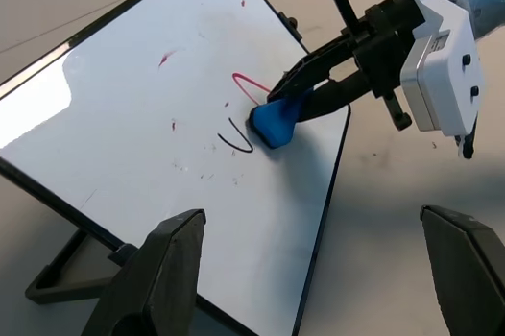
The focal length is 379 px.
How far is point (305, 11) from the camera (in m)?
0.59
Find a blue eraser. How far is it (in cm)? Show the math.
Pixel: (275, 124)
Opposite edges: (278, 100), (290, 139)
Span in pixels = √((290 − 278)² + (139 − 100)²) = 41 px
Actual span ≈ 3.0 cm
Depth = focal length × actual span / span in pixels = 379 × 3.0 / 41 = 27.7 cm
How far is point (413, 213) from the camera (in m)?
0.32
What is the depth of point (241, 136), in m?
0.26
